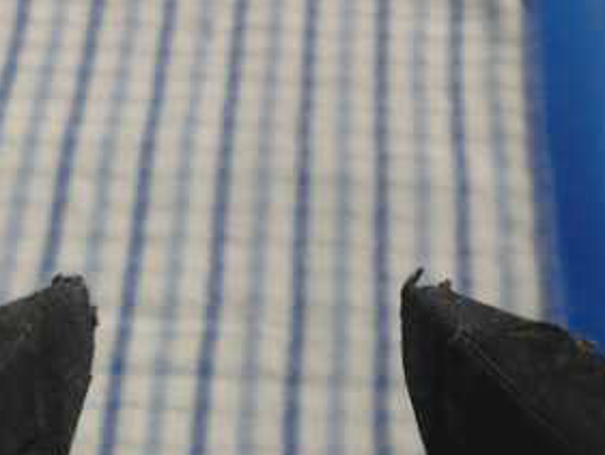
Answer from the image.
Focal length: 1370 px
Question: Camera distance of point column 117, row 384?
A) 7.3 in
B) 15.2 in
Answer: B) 15.2 in

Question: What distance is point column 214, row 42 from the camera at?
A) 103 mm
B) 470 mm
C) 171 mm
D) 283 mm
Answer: B) 470 mm

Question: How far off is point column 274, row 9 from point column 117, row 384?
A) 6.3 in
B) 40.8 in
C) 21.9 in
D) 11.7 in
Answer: A) 6.3 in

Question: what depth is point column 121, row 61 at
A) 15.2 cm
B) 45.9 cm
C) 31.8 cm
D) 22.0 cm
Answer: B) 45.9 cm

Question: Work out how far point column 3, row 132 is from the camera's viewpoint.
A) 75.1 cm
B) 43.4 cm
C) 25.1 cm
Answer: B) 43.4 cm

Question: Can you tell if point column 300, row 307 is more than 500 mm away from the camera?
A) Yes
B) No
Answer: B) No

